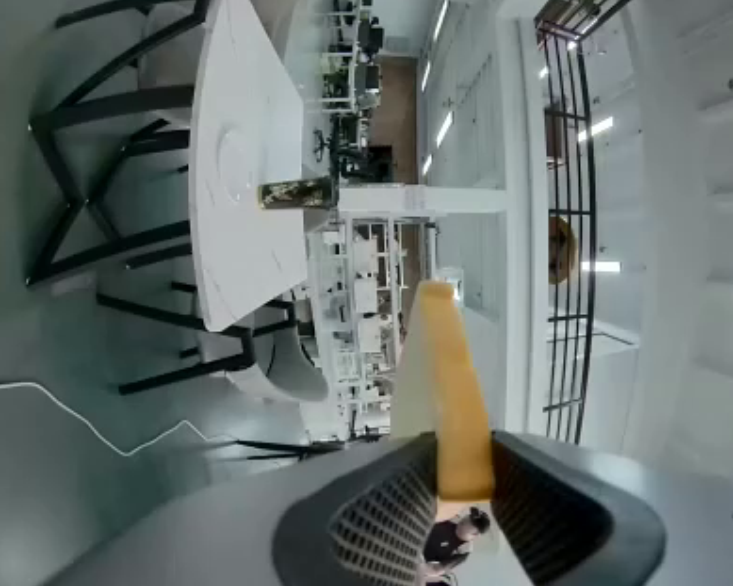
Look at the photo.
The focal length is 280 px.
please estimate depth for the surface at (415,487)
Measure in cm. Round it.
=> 9 cm
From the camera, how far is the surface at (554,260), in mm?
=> 2818 mm
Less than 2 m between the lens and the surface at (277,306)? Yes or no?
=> yes
